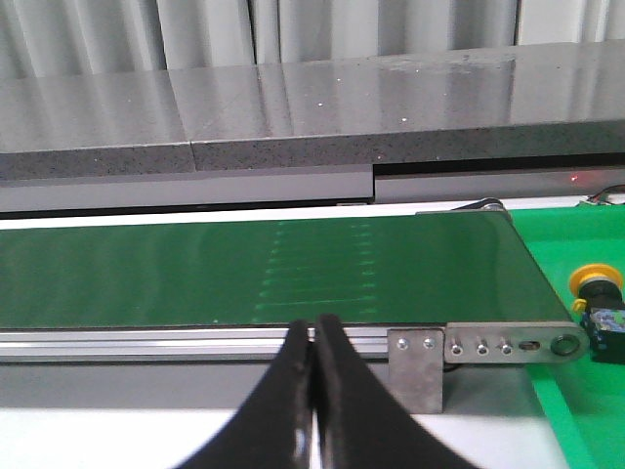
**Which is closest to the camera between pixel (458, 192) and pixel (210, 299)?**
It's pixel (210, 299).

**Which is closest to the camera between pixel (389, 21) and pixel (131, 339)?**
It's pixel (131, 339).

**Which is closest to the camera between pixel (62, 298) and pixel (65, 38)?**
It's pixel (62, 298).

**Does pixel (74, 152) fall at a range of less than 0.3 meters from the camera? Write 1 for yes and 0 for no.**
0

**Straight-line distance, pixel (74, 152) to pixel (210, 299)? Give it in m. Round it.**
About 0.38 meters.

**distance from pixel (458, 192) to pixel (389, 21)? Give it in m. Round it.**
That's roughly 0.68 meters.

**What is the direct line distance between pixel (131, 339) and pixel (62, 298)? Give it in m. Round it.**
Around 0.08 meters, point to point.

